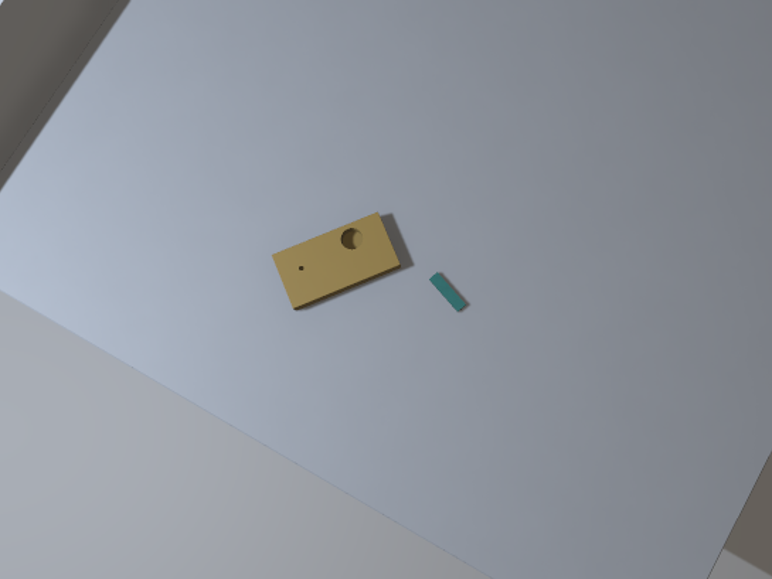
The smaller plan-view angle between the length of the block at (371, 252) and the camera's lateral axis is 22°.
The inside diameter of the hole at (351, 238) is 3 centimeters.
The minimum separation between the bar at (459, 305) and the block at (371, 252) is 4 centimeters.
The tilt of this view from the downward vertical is 13°.
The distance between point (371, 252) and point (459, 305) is 14 centimeters.
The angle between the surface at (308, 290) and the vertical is 90°.
